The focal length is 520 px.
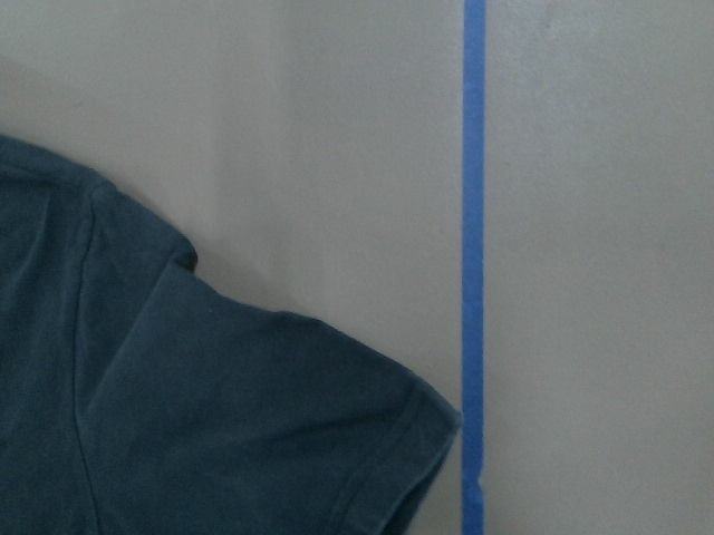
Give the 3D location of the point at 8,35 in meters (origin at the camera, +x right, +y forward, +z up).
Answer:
(-0.203, 0.297, 0.134)

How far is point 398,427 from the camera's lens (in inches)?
9.48

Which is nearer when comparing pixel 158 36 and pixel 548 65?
pixel 548 65

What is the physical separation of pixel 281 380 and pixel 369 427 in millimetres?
48

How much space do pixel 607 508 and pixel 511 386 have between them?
0.07 m

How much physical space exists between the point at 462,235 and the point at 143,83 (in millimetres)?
190

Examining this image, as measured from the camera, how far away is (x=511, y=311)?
0.24 metres

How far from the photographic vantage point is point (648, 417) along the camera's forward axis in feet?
0.74

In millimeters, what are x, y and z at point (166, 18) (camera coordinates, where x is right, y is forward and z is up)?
(-104, 278, 134)

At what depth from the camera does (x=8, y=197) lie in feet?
0.95

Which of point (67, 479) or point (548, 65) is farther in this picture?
point (67, 479)

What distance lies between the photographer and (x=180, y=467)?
25.7 cm

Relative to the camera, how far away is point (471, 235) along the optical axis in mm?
244

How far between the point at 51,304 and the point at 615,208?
28.7 cm

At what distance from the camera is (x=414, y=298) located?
0.813ft

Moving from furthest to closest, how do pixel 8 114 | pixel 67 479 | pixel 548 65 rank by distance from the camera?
pixel 8 114
pixel 67 479
pixel 548 65

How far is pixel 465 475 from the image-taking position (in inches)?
9.42

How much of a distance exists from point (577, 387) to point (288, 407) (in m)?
0.13

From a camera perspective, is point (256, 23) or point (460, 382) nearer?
point (460, 382)

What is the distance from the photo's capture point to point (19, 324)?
28.1 cm

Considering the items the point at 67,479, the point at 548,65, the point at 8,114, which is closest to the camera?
the point at 548,65

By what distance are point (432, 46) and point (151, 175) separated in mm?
160

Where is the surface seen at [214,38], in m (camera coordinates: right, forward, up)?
(-0.076, 0.273, 0.120)
